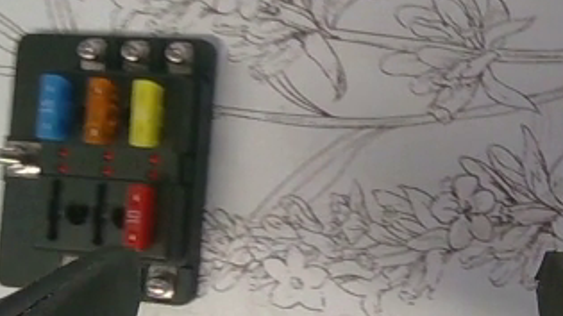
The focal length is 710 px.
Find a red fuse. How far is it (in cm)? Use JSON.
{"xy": [138, 199], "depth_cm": 20.1}
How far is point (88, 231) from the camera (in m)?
0.212
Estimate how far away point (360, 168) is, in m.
0.220
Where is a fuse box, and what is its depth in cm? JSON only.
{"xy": [102, 158], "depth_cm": 21.2}
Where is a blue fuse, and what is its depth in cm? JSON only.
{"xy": [54, 91], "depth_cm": 20.7}
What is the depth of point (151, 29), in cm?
23.4
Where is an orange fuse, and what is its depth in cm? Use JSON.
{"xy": [102, 109], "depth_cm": 20.5}
